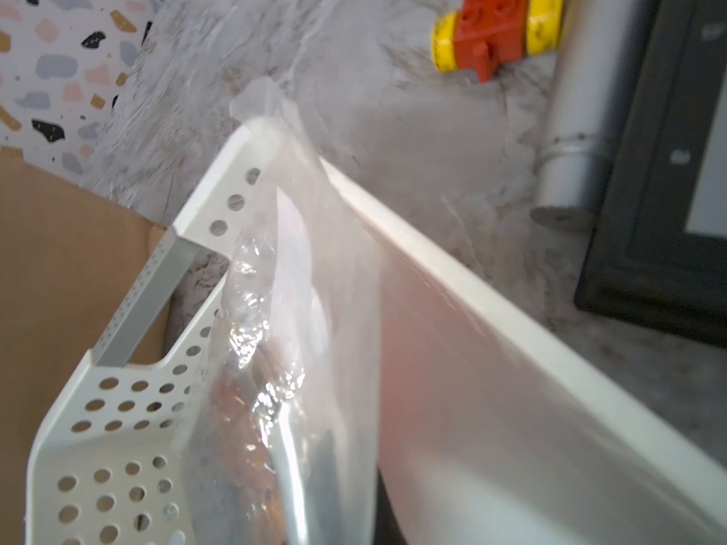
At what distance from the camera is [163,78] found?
0.43m

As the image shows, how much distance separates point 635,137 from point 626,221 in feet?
0.09

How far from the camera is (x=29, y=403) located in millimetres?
161

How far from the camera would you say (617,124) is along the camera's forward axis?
115mm

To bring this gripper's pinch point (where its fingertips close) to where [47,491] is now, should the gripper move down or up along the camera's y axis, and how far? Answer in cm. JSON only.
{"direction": "down", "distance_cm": 5.3}

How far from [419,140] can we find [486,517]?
0.585 feet

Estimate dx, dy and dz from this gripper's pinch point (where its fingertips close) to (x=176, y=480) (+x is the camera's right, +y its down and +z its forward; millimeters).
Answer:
(-111, 70, 88)

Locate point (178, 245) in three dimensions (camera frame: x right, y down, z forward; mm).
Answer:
(-87, -12, 137)

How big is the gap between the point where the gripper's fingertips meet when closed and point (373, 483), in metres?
0.03

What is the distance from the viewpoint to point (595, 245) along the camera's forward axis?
0.10 m

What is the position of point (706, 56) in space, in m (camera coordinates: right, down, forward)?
(0.102, -0.060, 0.096)

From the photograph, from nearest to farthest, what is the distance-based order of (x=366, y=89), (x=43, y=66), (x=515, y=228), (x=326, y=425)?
(x=326, y=425), (x=515, y=228), (x=366, y=89), (x=43, y=66)

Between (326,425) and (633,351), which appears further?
(633,351)

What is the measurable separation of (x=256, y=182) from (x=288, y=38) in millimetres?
229

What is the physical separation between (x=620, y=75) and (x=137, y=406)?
277 millimetres

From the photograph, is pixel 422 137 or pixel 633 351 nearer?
pixel 633 351

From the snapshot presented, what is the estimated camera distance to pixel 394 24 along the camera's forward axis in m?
0.22

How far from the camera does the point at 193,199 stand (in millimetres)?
136

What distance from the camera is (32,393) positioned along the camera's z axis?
6.38 inches

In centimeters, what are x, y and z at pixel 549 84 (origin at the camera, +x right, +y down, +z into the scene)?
(9.2, -8.8, 15.8)

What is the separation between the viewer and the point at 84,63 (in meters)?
0.50

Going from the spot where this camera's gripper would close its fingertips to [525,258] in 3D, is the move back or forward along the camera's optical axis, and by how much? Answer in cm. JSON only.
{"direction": "forward", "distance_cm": 4.6}

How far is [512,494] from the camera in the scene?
0.12m

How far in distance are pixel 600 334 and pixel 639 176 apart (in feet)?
0.18

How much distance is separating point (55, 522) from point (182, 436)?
0.06m

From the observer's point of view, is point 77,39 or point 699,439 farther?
point 77,39

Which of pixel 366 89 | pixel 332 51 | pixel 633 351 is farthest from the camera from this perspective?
pixel 332 51
